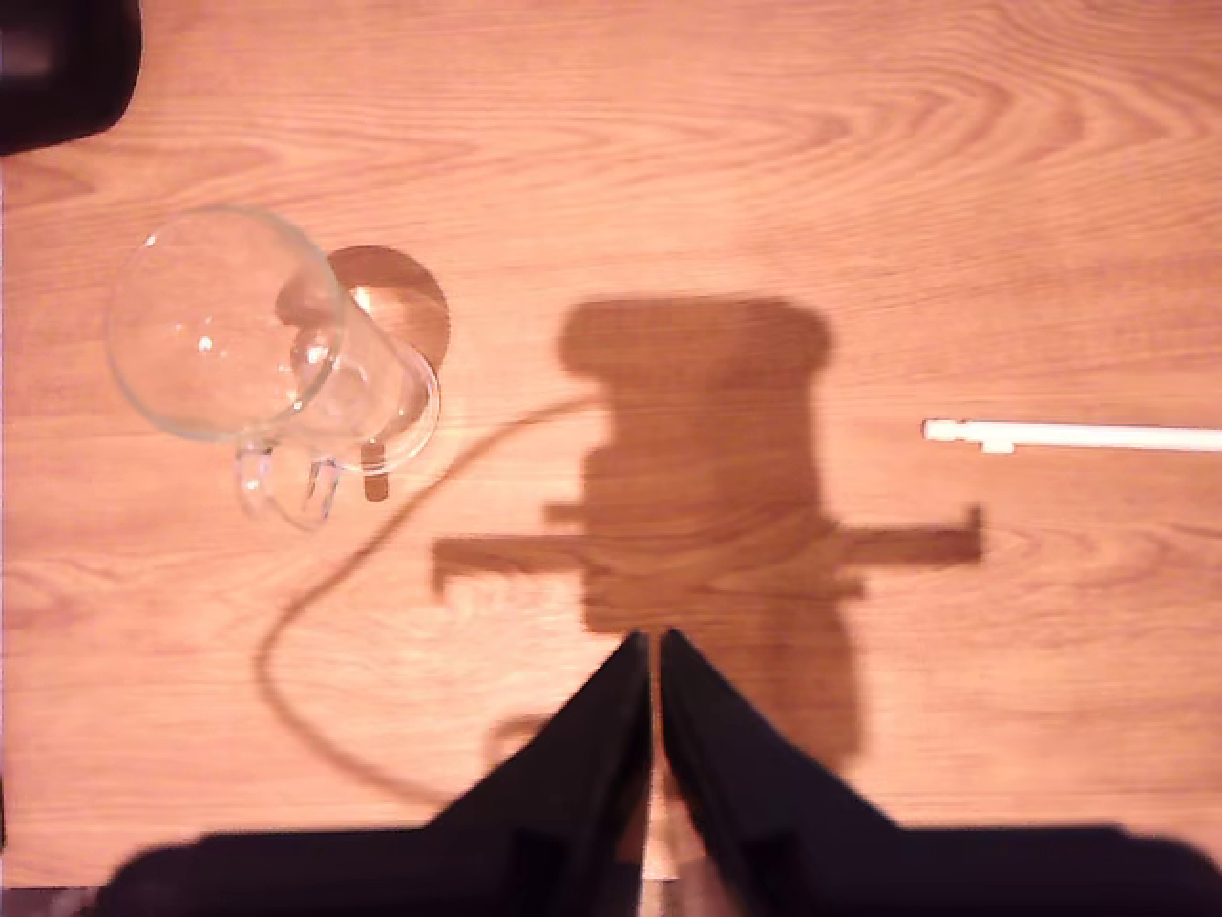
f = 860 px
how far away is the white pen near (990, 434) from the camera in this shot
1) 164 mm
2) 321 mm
2)

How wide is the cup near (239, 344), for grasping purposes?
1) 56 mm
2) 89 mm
1)

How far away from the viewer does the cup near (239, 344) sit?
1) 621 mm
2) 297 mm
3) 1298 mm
2)

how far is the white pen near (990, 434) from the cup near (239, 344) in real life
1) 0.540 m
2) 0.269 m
2)

